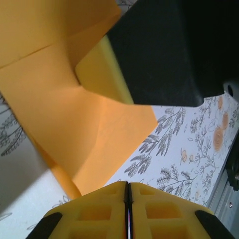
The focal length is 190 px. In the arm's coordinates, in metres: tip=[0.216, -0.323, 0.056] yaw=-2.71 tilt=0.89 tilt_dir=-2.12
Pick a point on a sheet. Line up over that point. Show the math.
Sheet: pixel (78, 124)
Where the gripper would land: (80, 174)
Offset right in the picture ≈ -0.002 m
Offset up in the picture ≈ 0.032 m
Picture right, in the arm's axes = (cos(yaw), sin(yaw)) = (cos(-2.71), sin(-2.71)) = (-0.908, -0.418)
Picture up, in the arm's axes = (-sin(yaw), cos(yaw)) = (0.418, -0.908)
Move = offset right * picture right + offset up * picture up = -0.002 * (-0.908, -0.418) + 0.032 * (0.418, -0.908) = (0.015, -0.028) m
New position = tip + move = (0.216, -0.323) + (0.015, -0.028) = (0.231, -0.351) m
Length of the move = sqrt(0.015^2 + (-0.028)^2) = 0.032 m
Already lined up (within 0.02 m)? 0.032 >= 0.02, so no
